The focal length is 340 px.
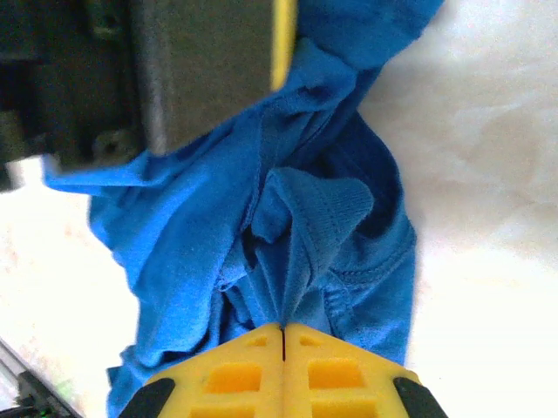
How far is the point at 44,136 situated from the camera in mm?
66

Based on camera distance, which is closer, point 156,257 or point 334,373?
point 334,373

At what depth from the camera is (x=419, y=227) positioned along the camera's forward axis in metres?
0.145

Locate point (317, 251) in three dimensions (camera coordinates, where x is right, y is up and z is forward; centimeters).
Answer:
(1.2, -1.2, 10.7)

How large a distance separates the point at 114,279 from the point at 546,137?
0.301 metres

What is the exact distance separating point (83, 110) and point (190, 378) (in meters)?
0.057

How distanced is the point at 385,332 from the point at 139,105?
0.129m

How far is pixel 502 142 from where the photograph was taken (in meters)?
0.125

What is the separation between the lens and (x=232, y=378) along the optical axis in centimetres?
7.1

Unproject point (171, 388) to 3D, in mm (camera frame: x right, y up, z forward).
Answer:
(-19, -31, 60)

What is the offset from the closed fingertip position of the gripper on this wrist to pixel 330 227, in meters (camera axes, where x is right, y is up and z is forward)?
(0.016, 0.030, 0.019)

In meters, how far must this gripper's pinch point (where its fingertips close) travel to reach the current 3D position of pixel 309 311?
0.041

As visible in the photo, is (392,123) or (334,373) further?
(392,123)

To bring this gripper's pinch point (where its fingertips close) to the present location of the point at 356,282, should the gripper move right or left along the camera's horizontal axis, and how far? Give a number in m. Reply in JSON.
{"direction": "right", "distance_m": 0.031}

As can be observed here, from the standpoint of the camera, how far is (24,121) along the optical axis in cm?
6.1

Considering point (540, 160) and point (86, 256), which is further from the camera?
point (86, 256)

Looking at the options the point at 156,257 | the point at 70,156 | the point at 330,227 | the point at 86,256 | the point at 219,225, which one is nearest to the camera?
the point at 70,156

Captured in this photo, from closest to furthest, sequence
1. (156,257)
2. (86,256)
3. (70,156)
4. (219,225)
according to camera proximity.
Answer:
1. (70,156)
2. (219,225)
3. (156,257)
4. (86,256)

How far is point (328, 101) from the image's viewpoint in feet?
0.430

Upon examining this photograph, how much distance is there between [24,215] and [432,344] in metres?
0.441

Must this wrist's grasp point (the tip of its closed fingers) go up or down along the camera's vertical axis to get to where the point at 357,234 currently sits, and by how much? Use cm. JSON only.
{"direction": "up", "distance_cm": 2.7}

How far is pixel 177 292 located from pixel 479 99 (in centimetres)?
14.1

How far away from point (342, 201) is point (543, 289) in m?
0.080

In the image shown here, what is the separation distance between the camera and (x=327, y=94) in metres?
0.130

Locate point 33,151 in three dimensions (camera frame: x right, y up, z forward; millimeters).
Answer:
(-46, 11, 63)

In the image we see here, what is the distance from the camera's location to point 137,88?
74 millimetres

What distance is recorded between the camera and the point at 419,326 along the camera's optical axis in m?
0.149
